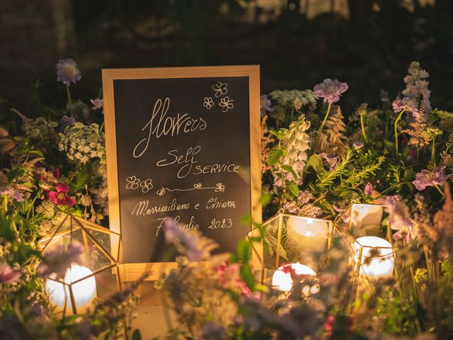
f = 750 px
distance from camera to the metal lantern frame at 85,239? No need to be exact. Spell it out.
one hundred thirty-one centimetres
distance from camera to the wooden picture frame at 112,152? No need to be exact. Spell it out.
one hundred forty-one centimetres
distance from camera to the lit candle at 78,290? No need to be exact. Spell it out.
one hundred twenty-five centimetres
